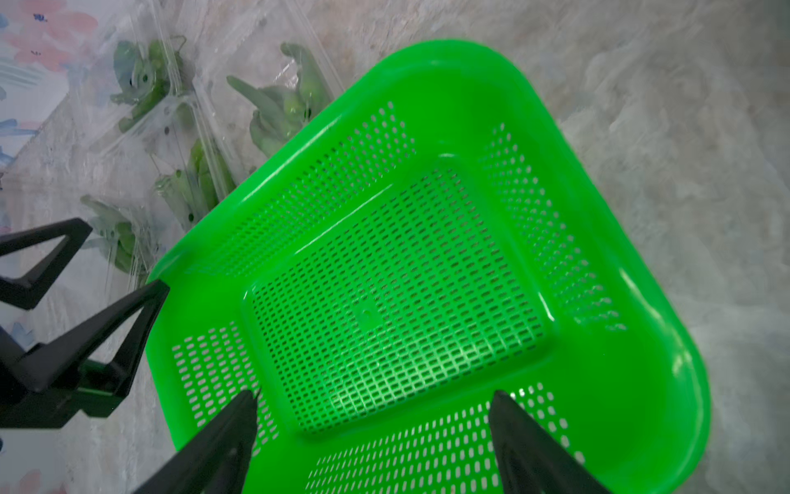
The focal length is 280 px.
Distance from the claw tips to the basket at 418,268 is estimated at 17.7 cm.
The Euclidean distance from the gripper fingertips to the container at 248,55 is 39.1 cm.
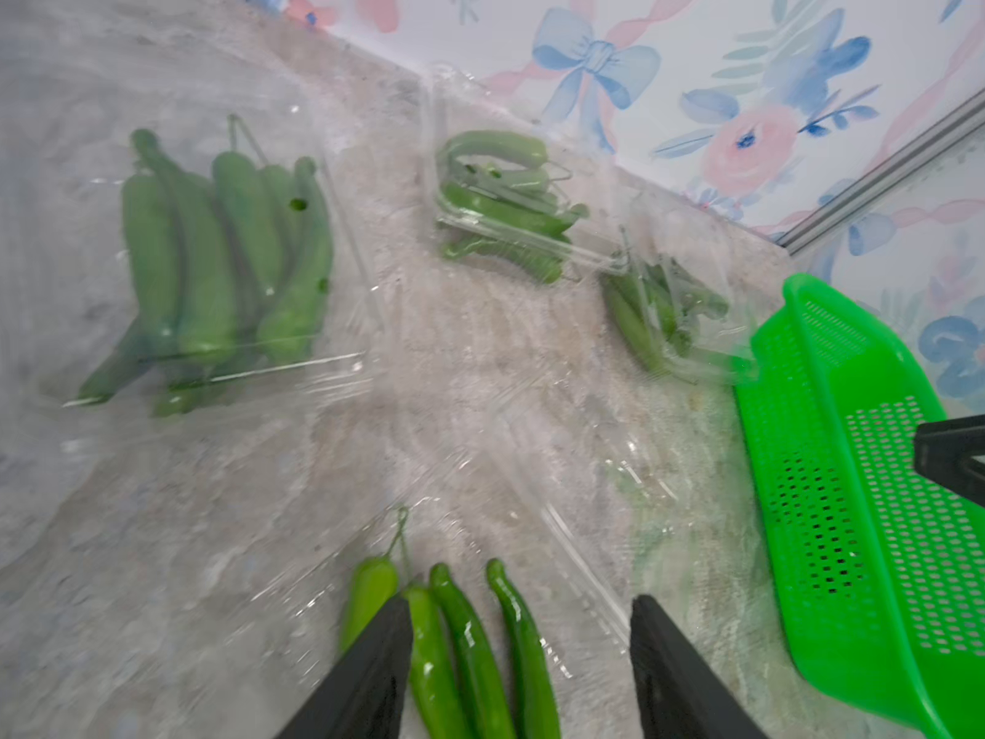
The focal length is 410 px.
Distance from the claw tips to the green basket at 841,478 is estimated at 31.6 cm.
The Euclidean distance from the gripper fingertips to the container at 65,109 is 33.8 cm.
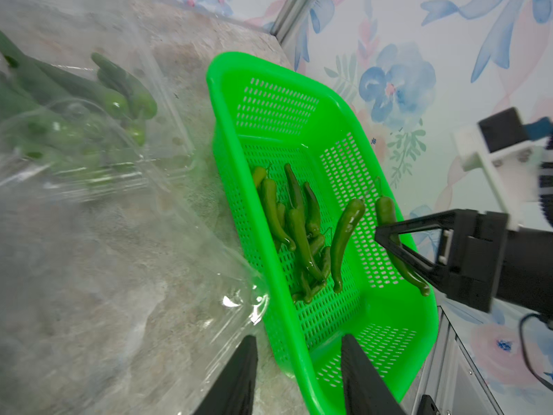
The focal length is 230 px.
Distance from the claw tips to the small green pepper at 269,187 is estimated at 22.6 cm.
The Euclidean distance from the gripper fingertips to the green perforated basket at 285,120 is 33.3 cm.
